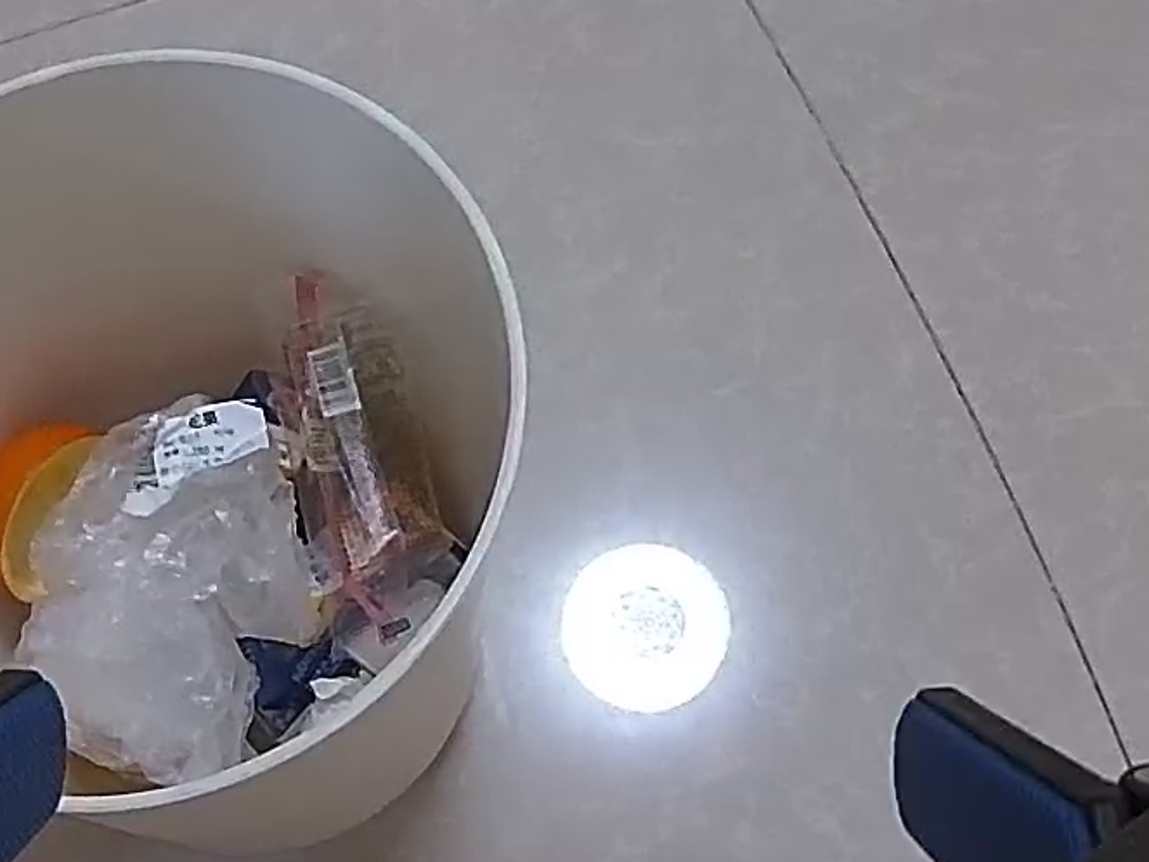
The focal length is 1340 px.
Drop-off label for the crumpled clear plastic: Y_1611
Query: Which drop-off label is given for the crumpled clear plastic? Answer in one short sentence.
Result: The crumpled clear plastic should go to Y_1611.
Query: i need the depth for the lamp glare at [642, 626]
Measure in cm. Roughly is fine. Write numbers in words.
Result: Fifty-seven centimetres
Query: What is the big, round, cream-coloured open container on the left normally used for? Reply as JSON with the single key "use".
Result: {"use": "holding trash"}
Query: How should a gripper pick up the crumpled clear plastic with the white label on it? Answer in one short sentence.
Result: Pinch a fold of the plastic firmly and lift it slowly so it does not slip.
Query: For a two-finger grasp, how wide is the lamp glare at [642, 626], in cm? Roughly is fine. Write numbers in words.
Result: Seven centimetres
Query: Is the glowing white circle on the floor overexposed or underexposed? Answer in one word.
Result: Overexposed
